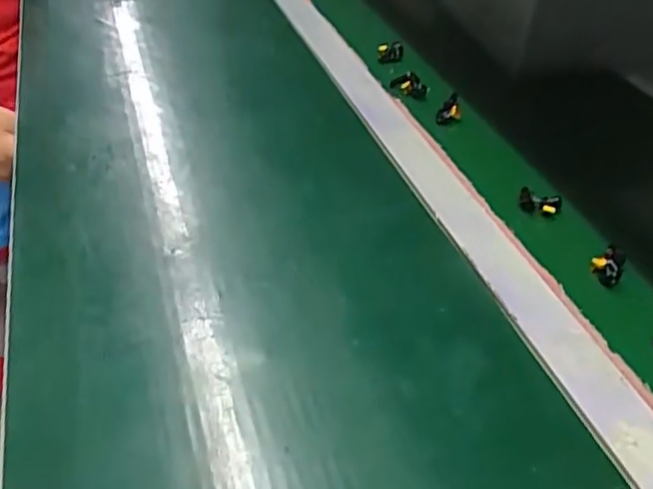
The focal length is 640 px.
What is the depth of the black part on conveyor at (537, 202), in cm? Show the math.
Edge pixels: (518, 197), (561, 209)
True size ~ 3.7 cm
Apparent size = sqrt((561 - 518)**2 + (209 - 197)**2) = 45 px
Depth = focal length * true size / apparent size = 640 * 3.7 / 45 = 52.6 cm
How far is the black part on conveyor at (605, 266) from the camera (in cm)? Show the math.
Edge pixels: (596, 276), (625, 255)
True size ~ 2.6 cm
Apparent size = sqrt((625 - 596)**2 + (276 - 255)**2) = 36 px
Depth = focal length * true size / apparent size = 640 * 2.6 / 36 = 46.2 cm
